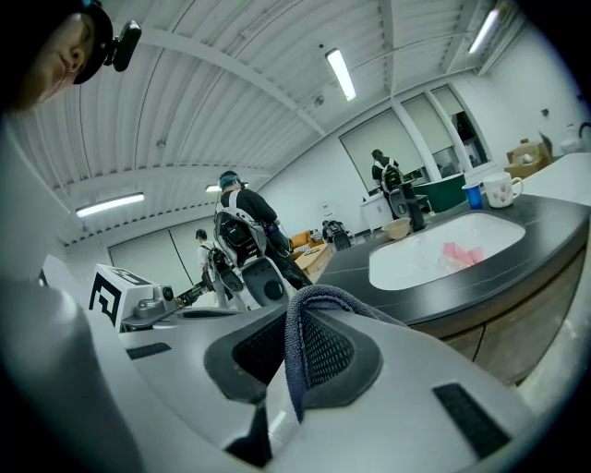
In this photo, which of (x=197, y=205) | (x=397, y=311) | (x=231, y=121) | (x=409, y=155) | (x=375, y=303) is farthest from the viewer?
(x=197, y=205)

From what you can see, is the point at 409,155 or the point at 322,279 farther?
the point at 409,155

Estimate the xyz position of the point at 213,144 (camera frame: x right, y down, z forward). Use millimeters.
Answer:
(-1484, -1656, 2029)

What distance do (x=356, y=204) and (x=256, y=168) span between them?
2.94 meters

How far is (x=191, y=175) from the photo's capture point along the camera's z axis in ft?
7.20

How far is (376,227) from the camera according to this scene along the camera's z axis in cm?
290.2

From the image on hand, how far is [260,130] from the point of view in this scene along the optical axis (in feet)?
7.56

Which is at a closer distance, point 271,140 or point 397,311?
point 397,311

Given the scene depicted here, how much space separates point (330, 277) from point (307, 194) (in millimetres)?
3761

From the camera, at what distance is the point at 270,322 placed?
81 mm

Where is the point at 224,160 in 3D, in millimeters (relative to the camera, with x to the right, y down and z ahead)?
(-1553, -1659, 2623)

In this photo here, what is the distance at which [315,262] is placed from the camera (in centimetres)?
198.0

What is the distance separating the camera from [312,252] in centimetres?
238.5

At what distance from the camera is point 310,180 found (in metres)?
3.81

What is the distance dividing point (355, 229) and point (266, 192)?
309.0 cm

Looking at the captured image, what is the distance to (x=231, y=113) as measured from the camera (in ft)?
5.21

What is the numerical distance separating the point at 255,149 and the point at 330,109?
6.238 ft

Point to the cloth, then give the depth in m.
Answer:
(297, 309), 0.093 m
